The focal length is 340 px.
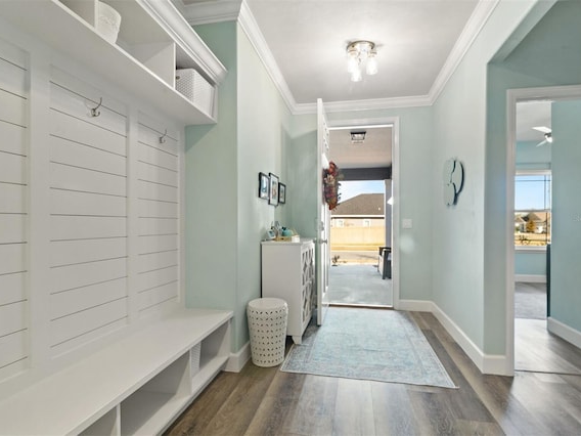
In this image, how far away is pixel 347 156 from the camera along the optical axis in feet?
23.7

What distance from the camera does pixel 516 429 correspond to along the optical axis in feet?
5.77

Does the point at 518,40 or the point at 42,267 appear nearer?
the point at 42,267

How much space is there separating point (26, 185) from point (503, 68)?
2.92 meters

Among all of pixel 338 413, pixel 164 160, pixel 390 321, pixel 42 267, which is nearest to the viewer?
pixel 42 267

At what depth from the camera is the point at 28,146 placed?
1.28 m

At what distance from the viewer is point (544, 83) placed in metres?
2.37

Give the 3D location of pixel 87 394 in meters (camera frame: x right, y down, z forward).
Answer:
(-0.76, 0.66, 1.24)

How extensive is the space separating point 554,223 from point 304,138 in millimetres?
2802

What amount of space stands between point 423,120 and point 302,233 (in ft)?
6.66

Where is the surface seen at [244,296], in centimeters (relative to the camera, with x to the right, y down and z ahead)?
(-35, 59, 254)

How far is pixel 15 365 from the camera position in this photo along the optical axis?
1.23m

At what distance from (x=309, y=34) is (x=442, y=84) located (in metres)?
1.66

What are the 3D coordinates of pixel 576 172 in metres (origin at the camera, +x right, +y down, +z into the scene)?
(2.53, -0.40, 3.04)

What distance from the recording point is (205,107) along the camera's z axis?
2.25 m

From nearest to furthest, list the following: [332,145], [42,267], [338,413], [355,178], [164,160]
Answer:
[42,267], [338,413], [164,160], [332,145], [355,178]

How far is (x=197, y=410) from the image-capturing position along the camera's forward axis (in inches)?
73.5

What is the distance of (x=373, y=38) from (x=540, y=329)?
10.5 ft

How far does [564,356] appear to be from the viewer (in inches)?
107

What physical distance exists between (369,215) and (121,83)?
845 centimetres

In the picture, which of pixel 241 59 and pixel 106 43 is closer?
pixel 106 43

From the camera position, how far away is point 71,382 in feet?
4.35

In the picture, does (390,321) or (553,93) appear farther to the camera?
(390,321)
